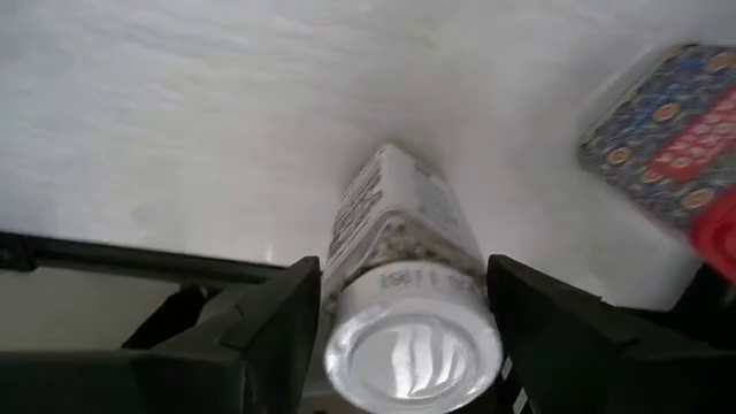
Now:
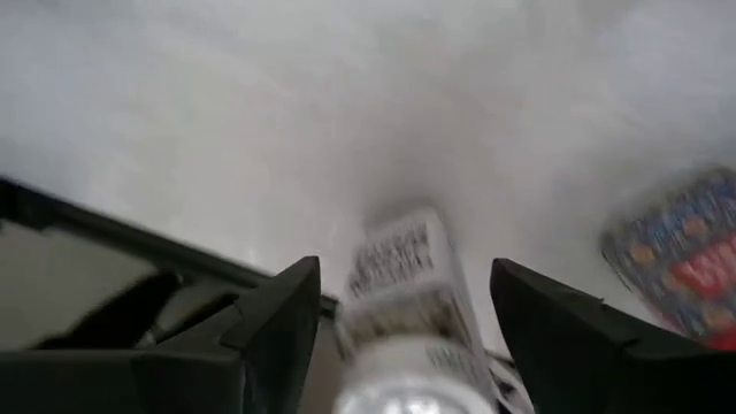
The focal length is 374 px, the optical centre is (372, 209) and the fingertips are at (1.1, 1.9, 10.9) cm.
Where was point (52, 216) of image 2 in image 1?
[35, 257]
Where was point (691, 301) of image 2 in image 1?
[670, 190]
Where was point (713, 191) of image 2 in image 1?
[680, 71]
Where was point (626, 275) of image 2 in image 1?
[606, 181]
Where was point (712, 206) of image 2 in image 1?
[680, 87]
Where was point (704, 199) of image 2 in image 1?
[671, 82]
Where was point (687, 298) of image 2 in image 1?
[666, 188]
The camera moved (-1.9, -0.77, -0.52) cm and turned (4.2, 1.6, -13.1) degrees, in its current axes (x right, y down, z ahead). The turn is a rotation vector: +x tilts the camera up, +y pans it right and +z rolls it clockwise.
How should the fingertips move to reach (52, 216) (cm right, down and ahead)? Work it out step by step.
Match in image 1: (35, 257)
Lens distortion: small
Without the rotation = (35, 257) rotated by (-4.2, -1.6, 13.1) degrees = (9, 205)
Parallax in x = 9 - 52 = -43 px
Pixels from centre = 9 - 372 = -363 px
Depth = (focal length * move right - pixels from centre * move ahead) / parallax = (374 * (-1.9) - (-363) * (-0.52)) / (-43) = (-710.6 - 188.76) / (-43) = -899.36 / (-43) = 20.9 cm
Right of the camera ≈ -18.2 cm
Down from the camera ≈ 0.4 cm
From the fingertips = (right, down, depth) - fingertips = (-18.2, 0.4, 20.9) - (1.1, 1.9, 10.9) = (-19.3, -1.5, 10.0) cm
Would closing now pinch that exact spot? no
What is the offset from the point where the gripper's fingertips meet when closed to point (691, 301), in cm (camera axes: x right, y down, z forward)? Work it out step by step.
Match in image 1: (670, 190)
Lens distortion: small
Without the rotation = (670, 190) rotated by (-4.2, -1.6, 13.1) degrees = (648, 283)
Parallax in x = 648 - 691 = -43 px
Pixels from centre = 648 - 372 = 276 px
Depth = (focal length * move right - pixels from centre * move ahead) / parallax = (374 * (-1.9) - 276 * (-0.52)) / (-43) = (-710.6 - (-143.52)) / (-43) = -567.08 / (-43) = 13.2 cm
Right of the camera ≈ 11.5 cm
Down from the camera ≈ 3.3 cm
From the fingertips = (right, down, depth) - fingertips = (11.5, 3.3, 13.2) - (1.1, 1.9, 10.9) = (10.4, 1.4, 2.3) cm
Would closing now pinch that exact spot? no
